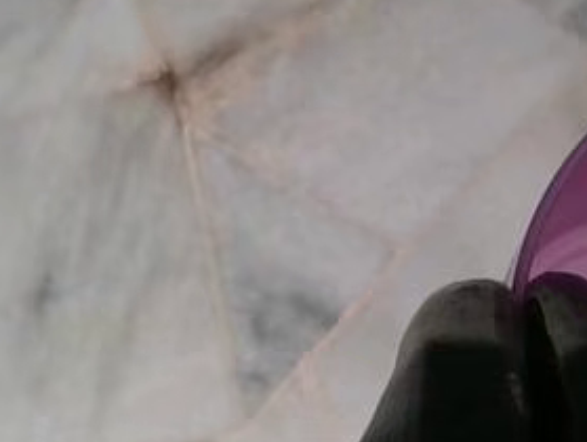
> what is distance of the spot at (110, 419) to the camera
0.763 meters
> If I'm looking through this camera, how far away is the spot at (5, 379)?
0.807 meters
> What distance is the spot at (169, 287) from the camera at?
0.762 meters
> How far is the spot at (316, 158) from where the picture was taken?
0.735 meters
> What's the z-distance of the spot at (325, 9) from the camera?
0.756 meters
